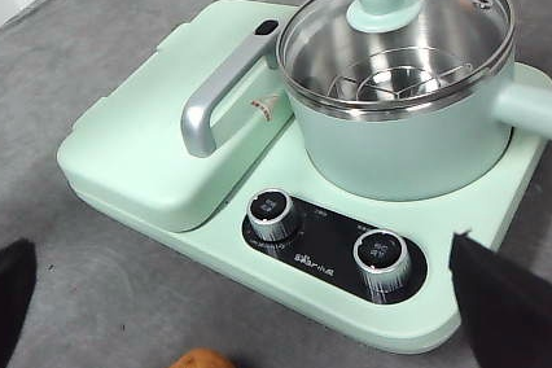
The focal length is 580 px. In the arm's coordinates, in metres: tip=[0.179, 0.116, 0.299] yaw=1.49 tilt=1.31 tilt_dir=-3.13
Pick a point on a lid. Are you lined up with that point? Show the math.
Lid: at (395, 36)
Where the gripper would land if lowered straight down: below the picture
Error right in the picture ≈ 0.067 m
Error up in the picture ≈ 0.265 m
Picture right, in the arm's axes = (cos(yaw), sin(yaw)) = (cos(1.49), sin(1.49)) = (0.081, 0.997)
Picture up, in the arm's axes = (-sin(yaw), cos(yaw)) = (-0.997, 0.081)
Move = error right · picture right + error up · picture up = 0.067 · (0.081, 0.997) + 0.265 · (-0.997, 0.081) = (-0.259, 0.088) m
Target = tip + move = (0.179, 0.116) + (-0.259, 0.088) = (-0.080, 0.204) m
Distance to move = √((-0.259)² + 0.088²) = 0.274 m
Lined up (within 0.02 m)? 0.274 ≥ 0.02, so no
